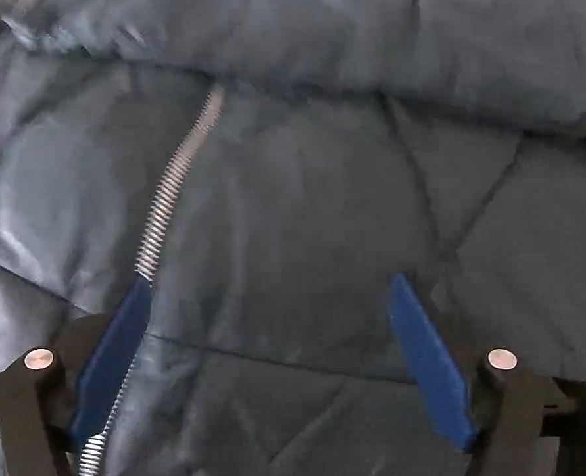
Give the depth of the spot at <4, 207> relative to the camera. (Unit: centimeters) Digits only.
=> 17.0
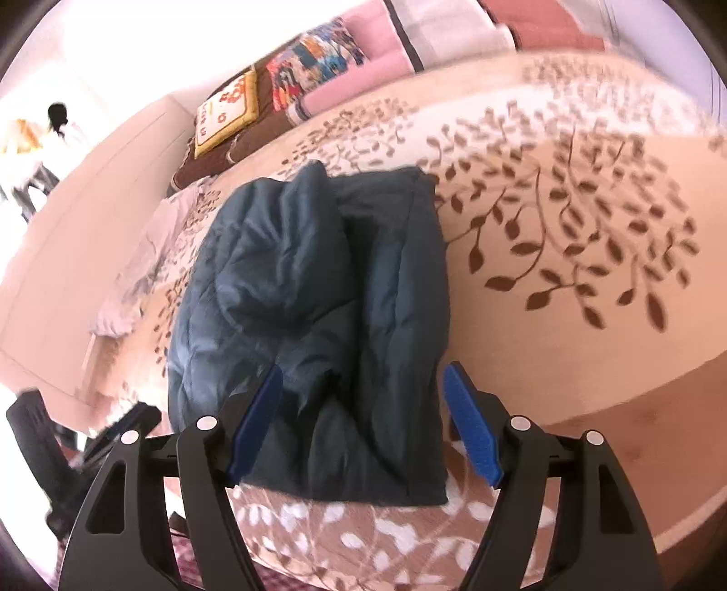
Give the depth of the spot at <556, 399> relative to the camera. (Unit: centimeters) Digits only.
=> 15.9
